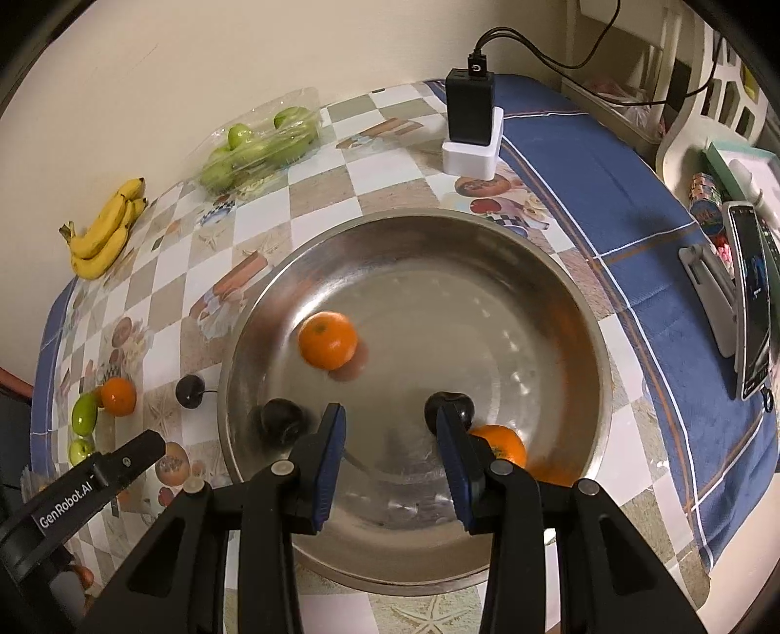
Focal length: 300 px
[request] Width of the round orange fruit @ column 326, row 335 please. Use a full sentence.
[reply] The real width of the round orange fruit @ column 326, row 335 is roughly 0.037 metres.
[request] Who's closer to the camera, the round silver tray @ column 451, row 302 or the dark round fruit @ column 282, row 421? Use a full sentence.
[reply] Checking the round silver tray @ column 451, row 302 against the dark round fruit @ column 282, row 421, the one with less depth is the dark round fruit.
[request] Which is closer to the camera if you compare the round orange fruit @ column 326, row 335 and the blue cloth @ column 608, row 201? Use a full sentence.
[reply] Of the round orange fruit @ column 326, row 335 and the blue cloth @ column 608, row 201, the one in front from the camera's view is the round orange fruit.
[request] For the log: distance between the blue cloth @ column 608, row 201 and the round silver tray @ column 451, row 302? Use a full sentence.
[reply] The blue cloth @ column 608, row 201 and the round silver tray @ column 451, row 302 are 0.197 metres apart.
